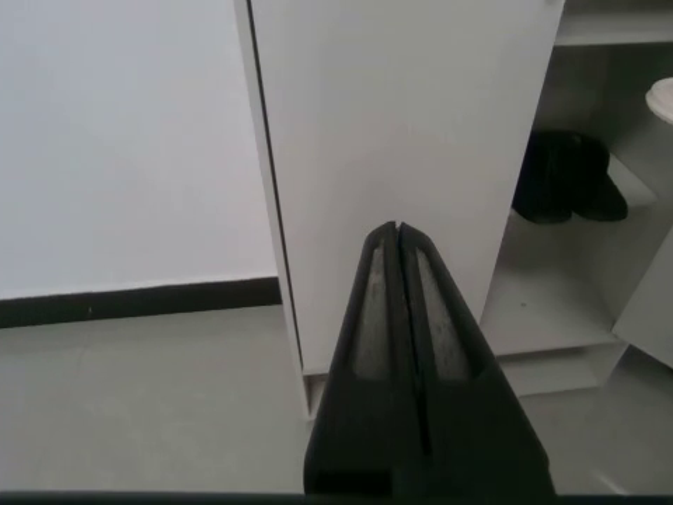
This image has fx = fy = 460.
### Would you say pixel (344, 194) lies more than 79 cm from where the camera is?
No.

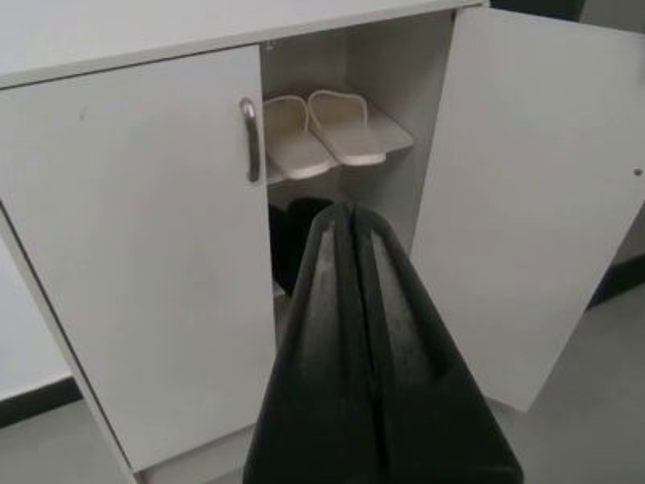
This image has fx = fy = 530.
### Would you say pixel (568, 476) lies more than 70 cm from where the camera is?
Yes.

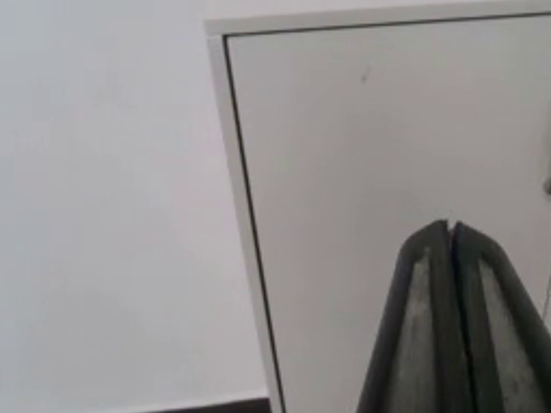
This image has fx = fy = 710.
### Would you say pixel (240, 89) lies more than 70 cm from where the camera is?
No.

